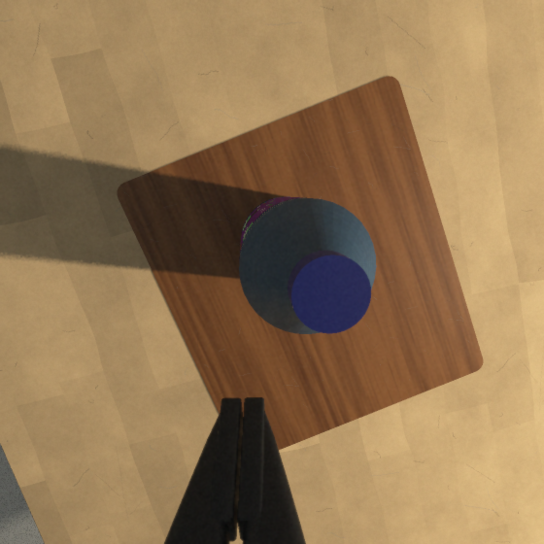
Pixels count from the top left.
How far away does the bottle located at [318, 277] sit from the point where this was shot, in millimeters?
The camera is 147 mm from the bottle located at [318, 277].
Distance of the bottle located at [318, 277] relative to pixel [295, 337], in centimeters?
Best guess: 20.2 cm.
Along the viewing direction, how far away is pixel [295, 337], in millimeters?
Maybe 342 mm.
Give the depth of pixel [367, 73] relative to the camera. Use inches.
About 12.1 in.
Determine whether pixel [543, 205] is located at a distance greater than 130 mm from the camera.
Yes.
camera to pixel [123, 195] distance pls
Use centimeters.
31.0 cm.
